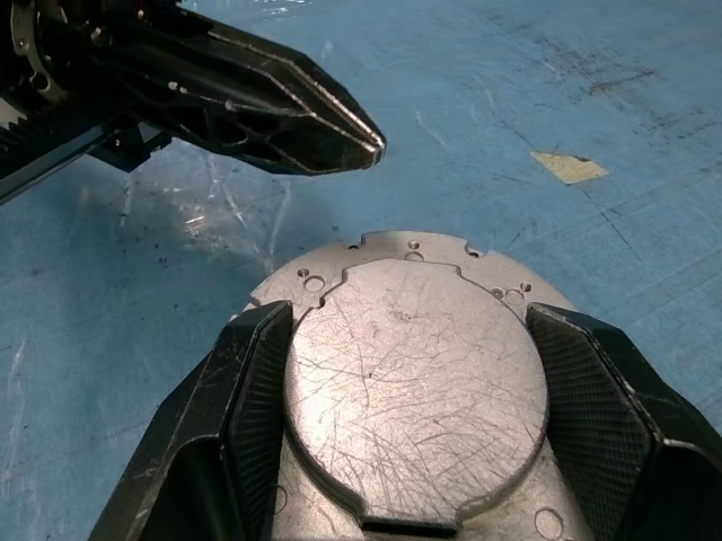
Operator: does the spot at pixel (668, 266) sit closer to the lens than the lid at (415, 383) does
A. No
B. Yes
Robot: A.
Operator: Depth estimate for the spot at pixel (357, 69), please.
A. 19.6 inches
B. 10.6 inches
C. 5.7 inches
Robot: B.
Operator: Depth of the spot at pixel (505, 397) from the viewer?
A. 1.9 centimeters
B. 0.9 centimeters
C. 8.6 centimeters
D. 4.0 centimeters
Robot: C.
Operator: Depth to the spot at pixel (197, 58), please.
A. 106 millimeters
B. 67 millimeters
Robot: A.
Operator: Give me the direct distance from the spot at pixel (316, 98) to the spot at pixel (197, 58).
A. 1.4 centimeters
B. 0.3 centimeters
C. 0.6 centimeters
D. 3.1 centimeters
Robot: D.
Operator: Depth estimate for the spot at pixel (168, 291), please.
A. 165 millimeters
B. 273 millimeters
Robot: A.
